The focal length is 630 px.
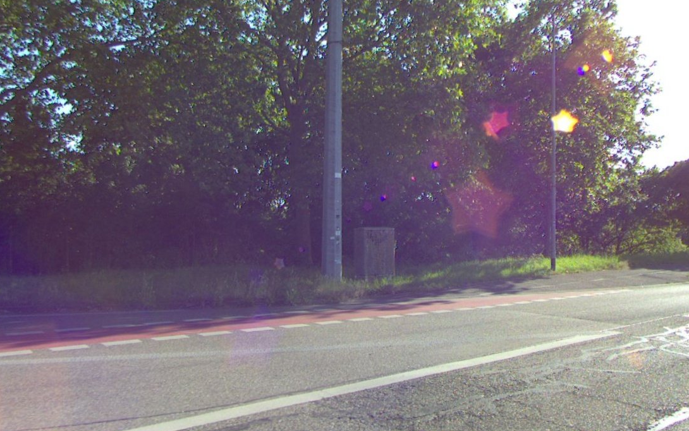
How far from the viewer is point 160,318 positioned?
35.1 ft

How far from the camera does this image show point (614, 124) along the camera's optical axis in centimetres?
2584

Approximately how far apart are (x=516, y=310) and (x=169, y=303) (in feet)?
22.7

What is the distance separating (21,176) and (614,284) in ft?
57.2

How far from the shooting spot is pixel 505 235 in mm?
28652

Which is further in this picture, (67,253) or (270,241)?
(270,241)

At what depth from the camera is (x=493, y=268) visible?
1889 cm

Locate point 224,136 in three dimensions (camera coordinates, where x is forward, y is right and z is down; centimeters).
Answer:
(1579, -306, -193)

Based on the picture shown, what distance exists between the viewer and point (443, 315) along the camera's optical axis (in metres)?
11.2

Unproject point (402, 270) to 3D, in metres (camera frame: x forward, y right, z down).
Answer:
(18.62, 1.71, 1.58)

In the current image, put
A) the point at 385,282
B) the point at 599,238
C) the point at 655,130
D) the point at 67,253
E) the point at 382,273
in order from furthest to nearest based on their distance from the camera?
the point at 599,238 > the point at 655,130 > the point at 67,253 > the point at 382,273 > the point at 385,282

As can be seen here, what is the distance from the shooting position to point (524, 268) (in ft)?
64.2

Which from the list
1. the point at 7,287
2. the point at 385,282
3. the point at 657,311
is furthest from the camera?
the point at 385,282

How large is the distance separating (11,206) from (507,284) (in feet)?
47.2

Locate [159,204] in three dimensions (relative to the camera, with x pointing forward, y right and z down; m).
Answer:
(21.32, -6.36, -0.36)

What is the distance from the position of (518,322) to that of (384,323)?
2.21 meters

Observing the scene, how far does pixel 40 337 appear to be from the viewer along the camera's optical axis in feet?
27.9

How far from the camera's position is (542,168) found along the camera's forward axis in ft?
94.7

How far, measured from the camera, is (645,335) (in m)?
9.14

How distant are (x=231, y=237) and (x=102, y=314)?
12097 mm

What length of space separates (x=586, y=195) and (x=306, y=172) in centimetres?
1333

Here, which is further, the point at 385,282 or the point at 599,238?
the point at 599,238

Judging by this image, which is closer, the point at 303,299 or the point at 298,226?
the point at 303,299
